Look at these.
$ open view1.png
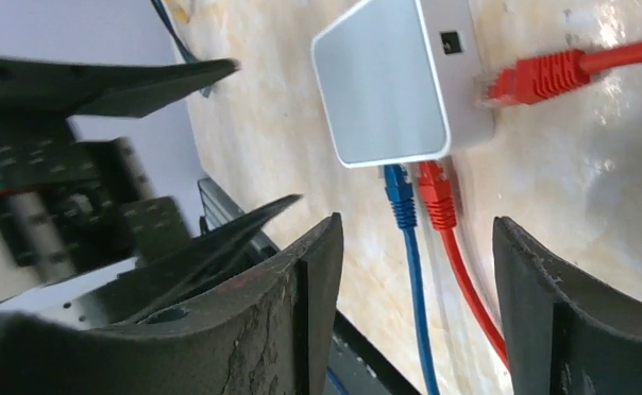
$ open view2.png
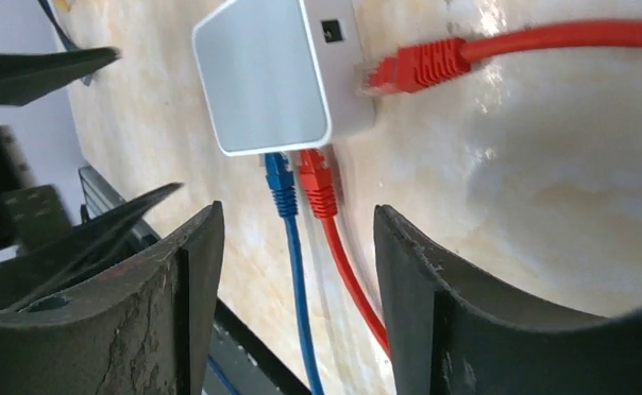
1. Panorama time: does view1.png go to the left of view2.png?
Yes
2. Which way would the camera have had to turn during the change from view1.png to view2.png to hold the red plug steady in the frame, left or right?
Left
